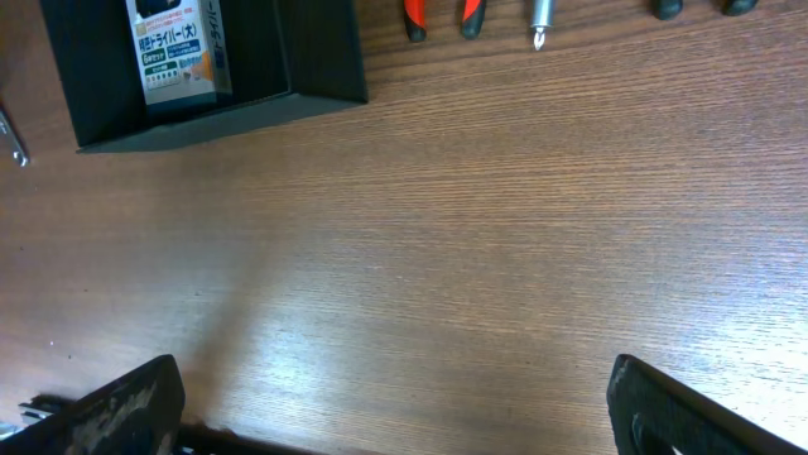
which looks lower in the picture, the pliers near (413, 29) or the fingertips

the fingertips

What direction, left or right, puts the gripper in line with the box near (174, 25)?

left

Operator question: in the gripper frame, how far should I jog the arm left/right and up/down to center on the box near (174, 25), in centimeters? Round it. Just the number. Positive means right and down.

-17, -8

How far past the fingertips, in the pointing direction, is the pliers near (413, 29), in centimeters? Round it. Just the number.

21

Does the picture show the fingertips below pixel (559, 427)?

no

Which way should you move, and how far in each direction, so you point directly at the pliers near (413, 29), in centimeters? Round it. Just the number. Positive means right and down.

1, -8

